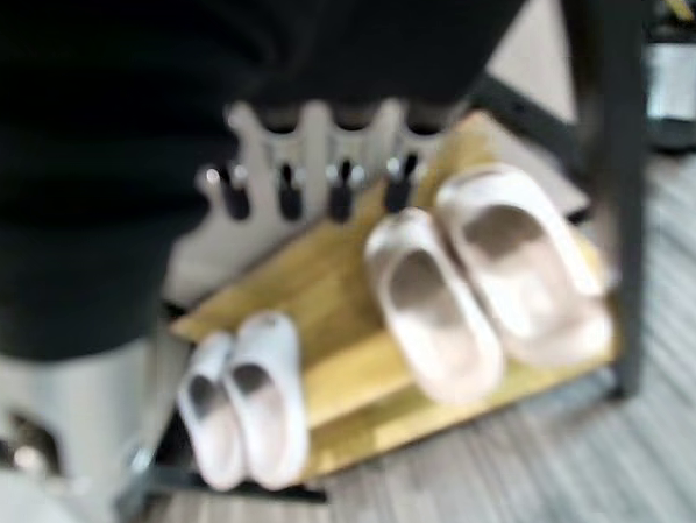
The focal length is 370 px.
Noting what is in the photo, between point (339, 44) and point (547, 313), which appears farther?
point (547, 313)

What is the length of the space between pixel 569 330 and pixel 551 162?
132mm

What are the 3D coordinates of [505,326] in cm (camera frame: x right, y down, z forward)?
(13.2, 5.5, 31.4)

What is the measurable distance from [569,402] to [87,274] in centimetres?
65.3

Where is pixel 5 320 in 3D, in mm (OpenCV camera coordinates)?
(-64, 11, 64)

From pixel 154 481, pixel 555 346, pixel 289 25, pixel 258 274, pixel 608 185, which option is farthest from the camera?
pixel 258 274

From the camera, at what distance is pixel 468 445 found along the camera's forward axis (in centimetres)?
59.1

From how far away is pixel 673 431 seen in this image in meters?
0.491

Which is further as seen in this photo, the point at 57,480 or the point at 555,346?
the point at 555,346

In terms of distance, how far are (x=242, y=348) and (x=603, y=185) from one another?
406mm

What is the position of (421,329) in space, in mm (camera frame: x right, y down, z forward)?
(71, 65, 352)

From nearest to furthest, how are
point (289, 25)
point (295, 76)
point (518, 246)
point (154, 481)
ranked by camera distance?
point (289, 25)
point (295, 76)
point (518, 246)
point (154, 481)

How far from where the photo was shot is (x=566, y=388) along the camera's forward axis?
0.567m

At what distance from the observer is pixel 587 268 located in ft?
1.026

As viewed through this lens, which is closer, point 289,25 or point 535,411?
point 289,25

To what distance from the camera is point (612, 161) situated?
180mm

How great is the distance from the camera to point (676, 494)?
458 mm

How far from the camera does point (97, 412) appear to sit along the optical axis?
8.4 cm

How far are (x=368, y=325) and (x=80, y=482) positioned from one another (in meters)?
0.370

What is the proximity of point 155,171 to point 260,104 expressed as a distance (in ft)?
0.154

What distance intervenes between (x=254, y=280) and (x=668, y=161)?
0.730 meters

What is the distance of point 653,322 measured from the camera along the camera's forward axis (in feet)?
1.849

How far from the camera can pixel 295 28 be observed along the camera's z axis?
0.063 m
